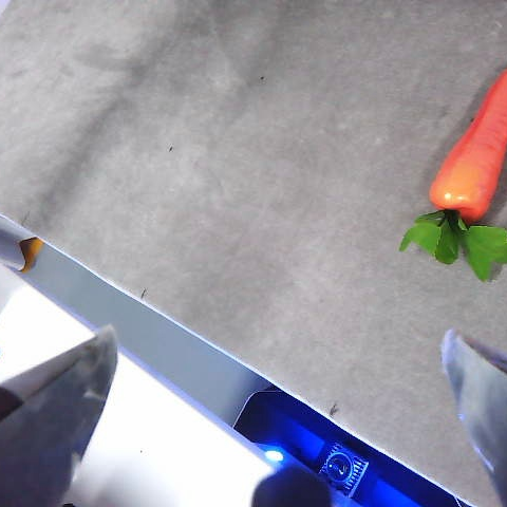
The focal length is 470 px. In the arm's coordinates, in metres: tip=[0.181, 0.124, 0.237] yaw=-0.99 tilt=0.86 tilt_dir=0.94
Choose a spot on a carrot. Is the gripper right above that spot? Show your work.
Carrot: at (482, 152)
Spot straight below the gripper: (409, 417)
Gap right in the picture: about 0.075 m
Gap up in the picture: about 0.174 m
Picture right, in the arm's axes = (cos(yaw), sin(yaw)) = (cos(-0.99), sin(-0.99)) = (0.549, -0.836)
Picture up, in the arm's axes = (-sin(yaw), cos(yaw)) = (0.836, 0.549)
Move = gap right * picture right + gap up * picture up = 0.075 * (0.549, -0.836) + 0.174 * (0.836, 0.549) = (0.187, 0.033) m
Goal = tip + move = (0.181, 0.124) + (0.187, 0.033) = (0.368, 0.157) m
Length of the move = sqrt(0.187^2 + 0.033^2) = 0.190 m
Lined up (within 0.02 m)? 0.190 >= 0.02, so no
